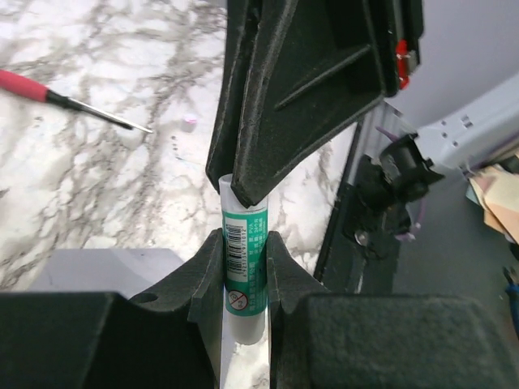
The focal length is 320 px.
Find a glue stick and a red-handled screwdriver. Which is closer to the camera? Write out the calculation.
Glue stick: at (246, 230), depth ≈ 13.0 cm
Red-handled screwdriver: at (13, 83), depth ≈ 38.5 cm
Compare the depths: 13.0 < 38.5
Answer: glue stick
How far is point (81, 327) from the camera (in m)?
0.031
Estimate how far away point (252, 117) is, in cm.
11.4
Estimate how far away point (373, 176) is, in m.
0.543
